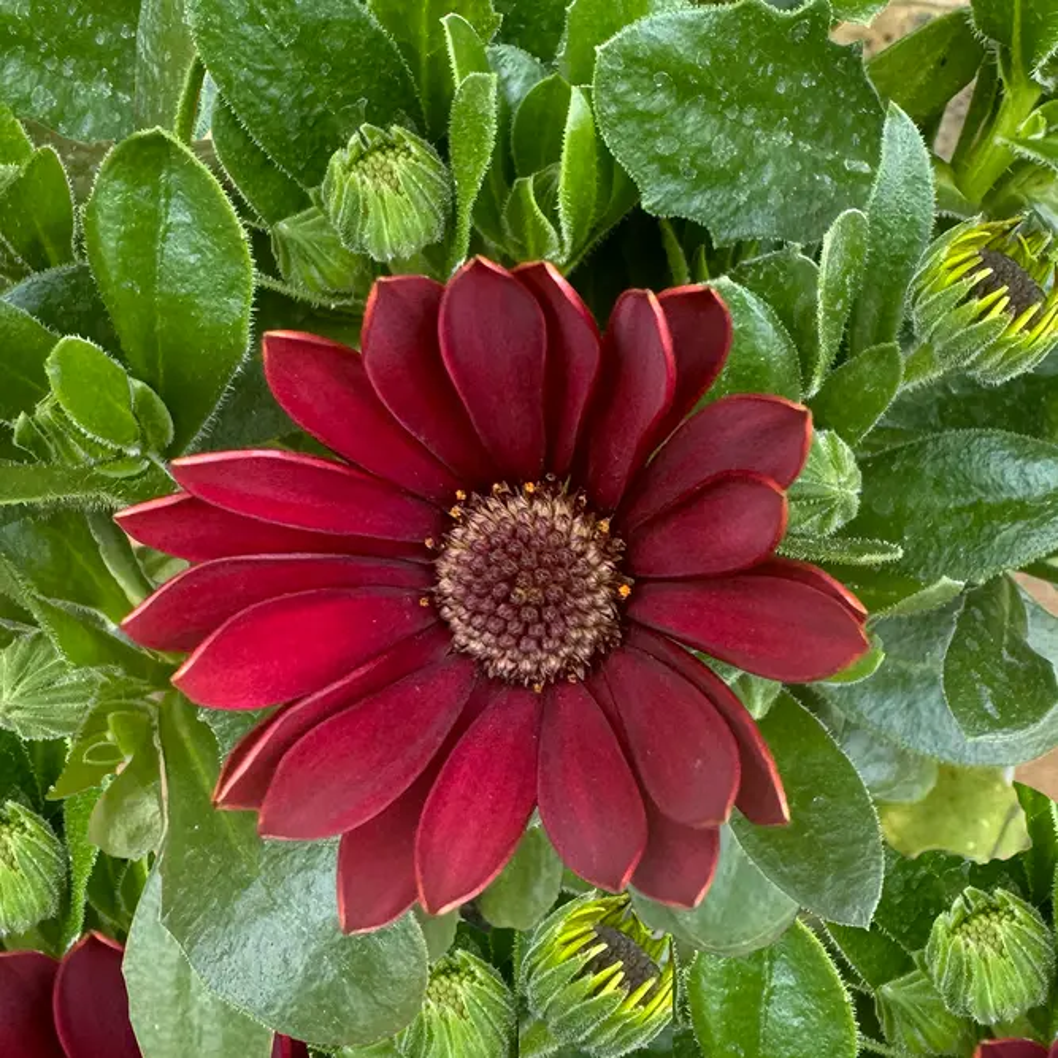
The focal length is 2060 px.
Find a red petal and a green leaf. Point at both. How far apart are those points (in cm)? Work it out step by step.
Red petal: at (238, 533), depth ≈ 16.2 cm
Green leaf: at (272, 912), depth ≈ 17.2 cm
Difference in the image plane ≈ 3.2 cm
Depth difference = 17.2 - 16.2 = 1.0 cm
Total distance = sqrt(difference in the image plane^2 + depth difference^2) = sqrt(3.2^2 + 1.0^2) = 3.4 cm
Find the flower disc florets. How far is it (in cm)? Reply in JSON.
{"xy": [532, 584], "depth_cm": 18.7}
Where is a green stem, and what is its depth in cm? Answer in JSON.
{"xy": [995, 140], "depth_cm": 19.3}
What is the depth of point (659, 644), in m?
0.17
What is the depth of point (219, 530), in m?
0.16
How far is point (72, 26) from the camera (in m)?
0.20
